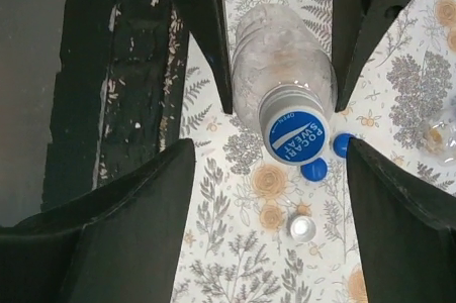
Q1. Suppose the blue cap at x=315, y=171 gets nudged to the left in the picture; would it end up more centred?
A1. yes

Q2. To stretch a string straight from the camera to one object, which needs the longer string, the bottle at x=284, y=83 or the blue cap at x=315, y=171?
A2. the blue cap

